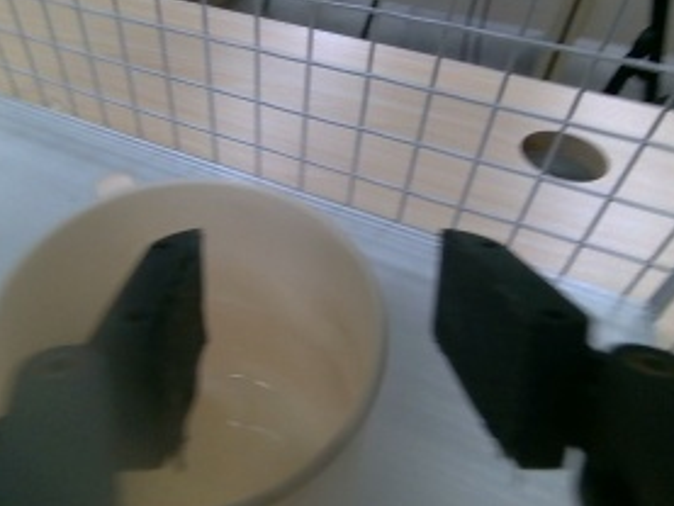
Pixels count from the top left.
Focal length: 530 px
Euclidean distance the mug seen at x=271, y=373 to point x=653, y=42: 38.2 inches
the mug seen at x=271, y=373 observed depth: 7.3 inches
point x=655, y=186 camera range: 12.6 inches
depth at point x=653, y=42: 35.6 inches
more distant of point x=327, y=105 / point x=646, y=288: Point x=327, y=105
